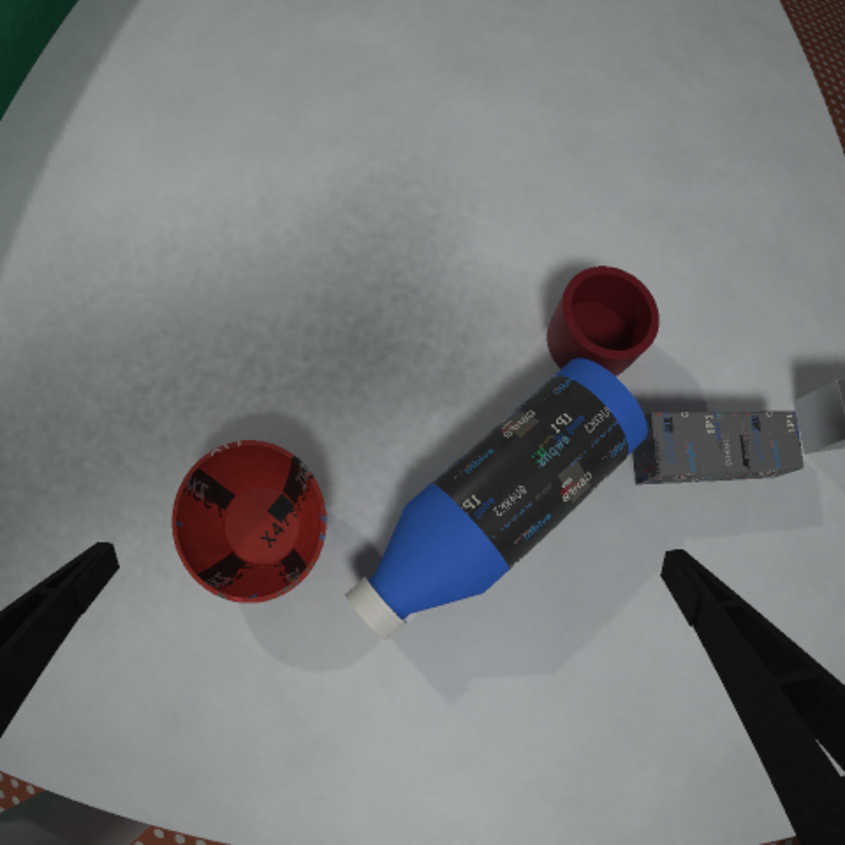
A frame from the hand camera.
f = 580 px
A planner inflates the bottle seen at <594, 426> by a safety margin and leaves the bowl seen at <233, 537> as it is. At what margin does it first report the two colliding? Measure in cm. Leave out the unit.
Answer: 2.0
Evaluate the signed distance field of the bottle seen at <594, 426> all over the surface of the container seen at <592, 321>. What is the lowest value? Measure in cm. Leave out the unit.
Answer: 0.6
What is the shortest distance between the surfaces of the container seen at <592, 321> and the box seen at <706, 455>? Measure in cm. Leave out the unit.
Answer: 2.9
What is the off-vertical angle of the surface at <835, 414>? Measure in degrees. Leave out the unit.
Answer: 1
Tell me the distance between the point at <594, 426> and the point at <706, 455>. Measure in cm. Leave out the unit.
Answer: 7.7
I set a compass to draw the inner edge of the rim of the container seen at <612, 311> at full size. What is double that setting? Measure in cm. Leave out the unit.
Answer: 4.6
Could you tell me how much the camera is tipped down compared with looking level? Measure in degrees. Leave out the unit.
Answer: 76
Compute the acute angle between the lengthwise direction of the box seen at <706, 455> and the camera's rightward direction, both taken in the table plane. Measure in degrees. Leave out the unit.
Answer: 1
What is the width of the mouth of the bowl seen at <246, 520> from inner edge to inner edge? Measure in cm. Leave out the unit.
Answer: 7.6
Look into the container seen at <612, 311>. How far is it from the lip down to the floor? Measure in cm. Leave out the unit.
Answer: 3.5
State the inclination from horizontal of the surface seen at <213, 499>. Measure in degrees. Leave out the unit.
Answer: 54
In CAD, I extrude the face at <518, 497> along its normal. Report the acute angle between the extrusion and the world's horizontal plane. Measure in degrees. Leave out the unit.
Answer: 81
